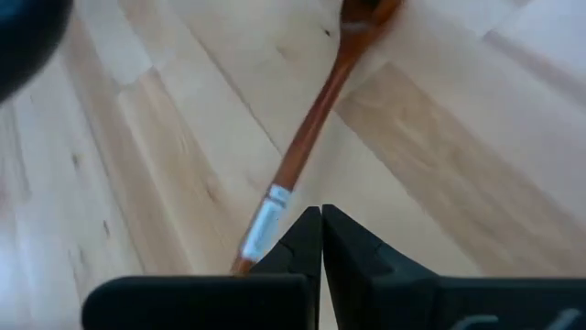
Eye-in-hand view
The surface at (518,51) and the surface at (318,39) differ in depth, and the closer of them is the surface at (518,51).
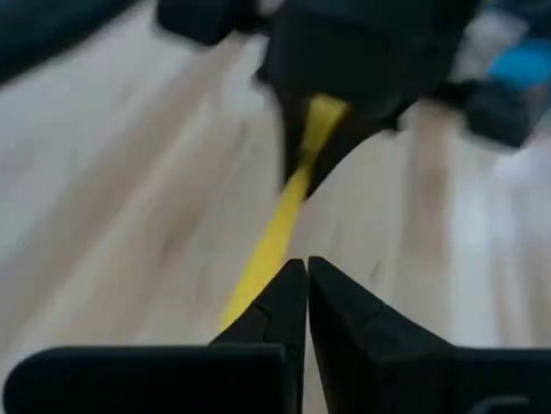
The surface at (356,296) and the surface at (530,225) differ in depth, and the closer of them is the surface at (356,296).
